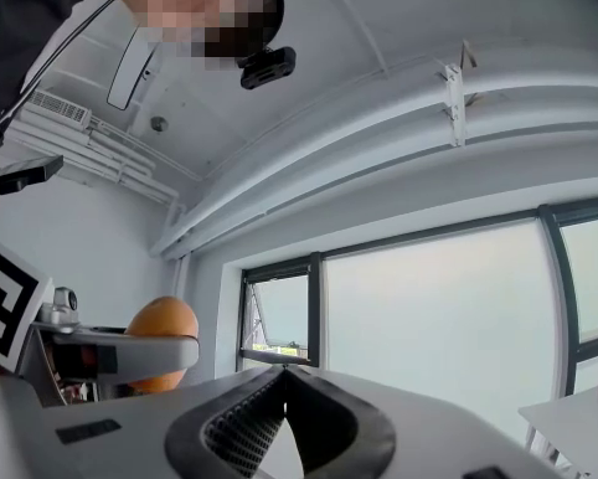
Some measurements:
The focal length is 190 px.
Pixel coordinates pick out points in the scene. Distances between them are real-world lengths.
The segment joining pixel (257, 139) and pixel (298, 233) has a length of 1.36 m.
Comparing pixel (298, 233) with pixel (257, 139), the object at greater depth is pixel (257, 139).
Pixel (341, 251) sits 1.39 m from the camera.
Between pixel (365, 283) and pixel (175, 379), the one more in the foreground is pixel (175, 379).
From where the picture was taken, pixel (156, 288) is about 1.91 m away.
